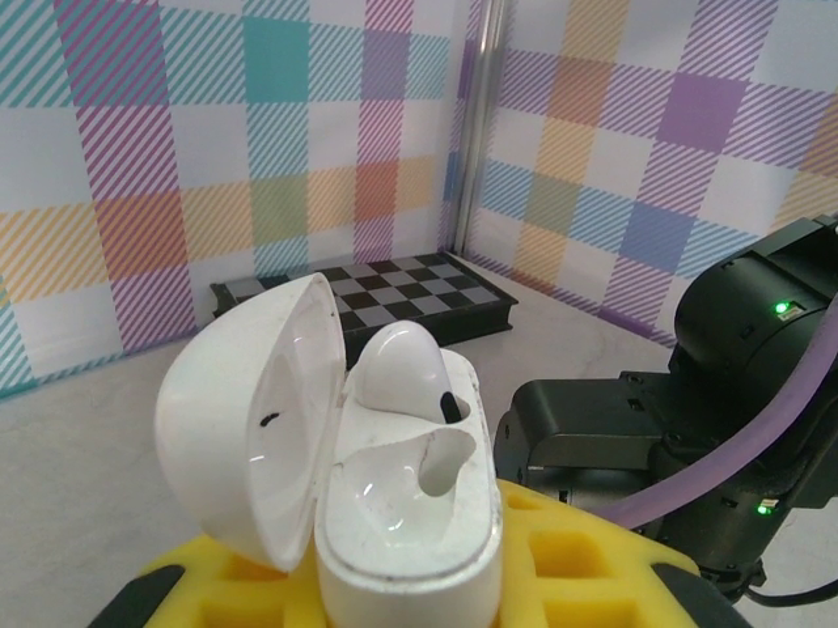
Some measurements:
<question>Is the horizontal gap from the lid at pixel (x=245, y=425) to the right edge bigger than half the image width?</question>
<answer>yes</answer>
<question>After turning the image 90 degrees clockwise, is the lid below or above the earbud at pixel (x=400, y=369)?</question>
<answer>above</answer>
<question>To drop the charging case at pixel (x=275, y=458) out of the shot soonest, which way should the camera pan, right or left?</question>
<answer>right</answer>
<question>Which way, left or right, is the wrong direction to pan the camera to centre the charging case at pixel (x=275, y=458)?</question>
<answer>right</answer>
